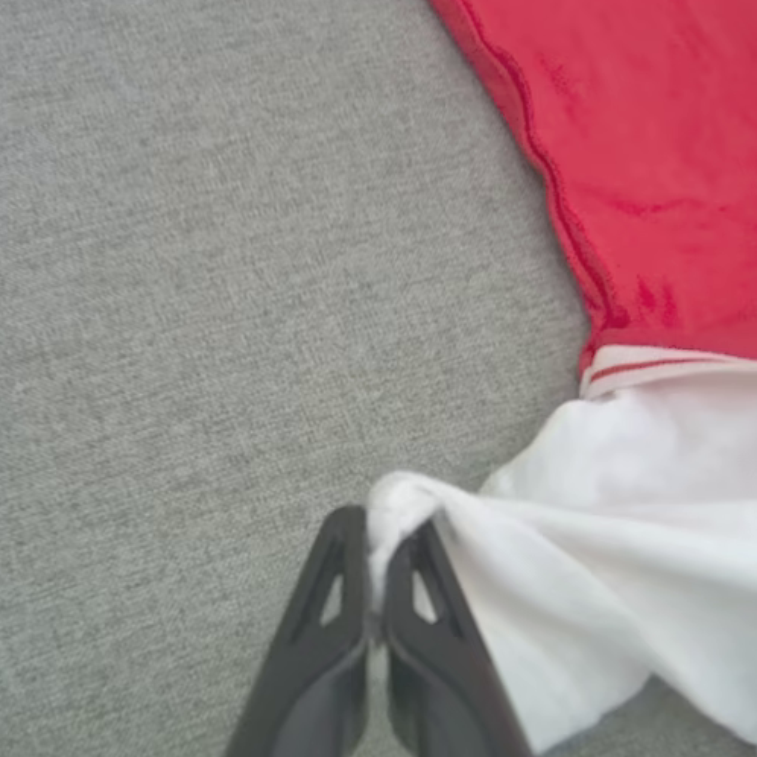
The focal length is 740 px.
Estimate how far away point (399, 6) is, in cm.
19.6
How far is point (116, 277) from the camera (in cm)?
16.6
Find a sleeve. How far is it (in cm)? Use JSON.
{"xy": [745, 563], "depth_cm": 11.0}
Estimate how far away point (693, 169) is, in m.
0.185
